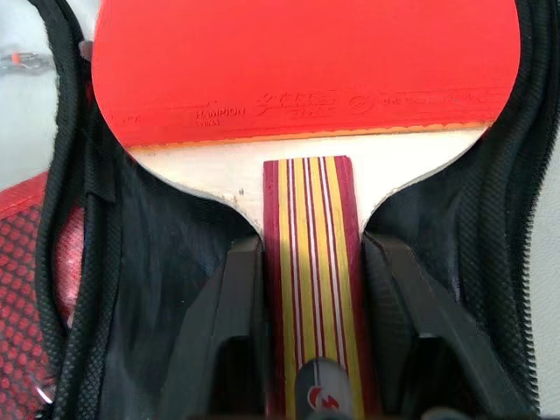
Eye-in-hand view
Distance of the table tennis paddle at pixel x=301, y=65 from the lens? 11.1 cm
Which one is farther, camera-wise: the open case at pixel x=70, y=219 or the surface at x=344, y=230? The open case at pixel x=70, y=219
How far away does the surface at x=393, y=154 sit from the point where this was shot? 10.2 cm
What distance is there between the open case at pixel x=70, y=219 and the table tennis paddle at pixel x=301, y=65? 9.6 cm
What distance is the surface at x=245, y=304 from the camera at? 6.3 cm
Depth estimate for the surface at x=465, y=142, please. 10.3 cm
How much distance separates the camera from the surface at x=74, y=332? 10.0 cm
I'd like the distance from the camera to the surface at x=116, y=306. 10.7 cm
